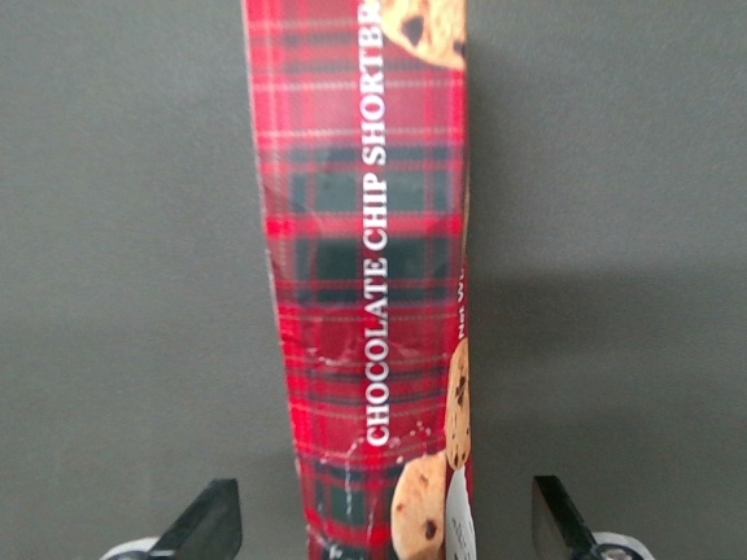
**In this picture, how far from the camera is the tartan cookie box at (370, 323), in inches? No need to be exact.**
approximately 4 inches

**Is 3.8 inches more than the distance from the fingertips to the carton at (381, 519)?**
yes

**Am I supposed to move up or down in my camera frame to point at the tartan cookie box?**
up

